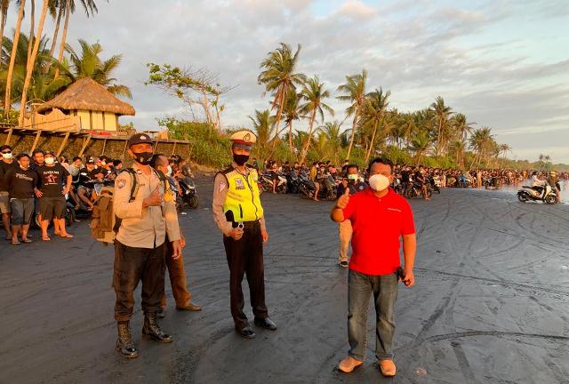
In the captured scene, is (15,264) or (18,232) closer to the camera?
(15,264)

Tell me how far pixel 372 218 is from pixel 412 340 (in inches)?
54.6

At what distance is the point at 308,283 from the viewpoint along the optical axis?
5469 mm

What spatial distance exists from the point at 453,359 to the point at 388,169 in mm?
1650

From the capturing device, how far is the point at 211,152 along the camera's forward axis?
25.7 metres

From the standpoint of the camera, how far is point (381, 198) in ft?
10.1

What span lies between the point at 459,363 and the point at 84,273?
191 inches

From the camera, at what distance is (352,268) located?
10.3 feet

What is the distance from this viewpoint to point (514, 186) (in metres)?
42.9

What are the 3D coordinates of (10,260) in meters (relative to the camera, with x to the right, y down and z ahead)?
(-4.25, 1.05, 6.38)

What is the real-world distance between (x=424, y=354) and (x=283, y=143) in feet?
100

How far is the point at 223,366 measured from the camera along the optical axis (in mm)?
3160

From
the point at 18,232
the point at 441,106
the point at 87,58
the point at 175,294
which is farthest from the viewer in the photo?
the point at 441,106

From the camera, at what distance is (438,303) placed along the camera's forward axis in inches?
187

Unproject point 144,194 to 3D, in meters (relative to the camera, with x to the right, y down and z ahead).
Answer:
(-1.16, 0.02, 3.40)

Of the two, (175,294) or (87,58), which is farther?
(87,58)

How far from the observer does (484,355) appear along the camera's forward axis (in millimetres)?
3438

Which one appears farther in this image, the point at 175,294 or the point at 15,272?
the point at 15,272

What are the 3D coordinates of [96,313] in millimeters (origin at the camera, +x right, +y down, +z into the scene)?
(-1927, 1244, 4219)

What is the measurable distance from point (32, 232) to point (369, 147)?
42640 millimetres

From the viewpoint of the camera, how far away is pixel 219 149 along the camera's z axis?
26469 mm

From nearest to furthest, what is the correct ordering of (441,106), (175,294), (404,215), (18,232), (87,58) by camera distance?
1. (404,215)
2. (175,294)
3. (18,232)
4. (87,58)
5. (441,106)

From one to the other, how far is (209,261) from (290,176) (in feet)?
42.0
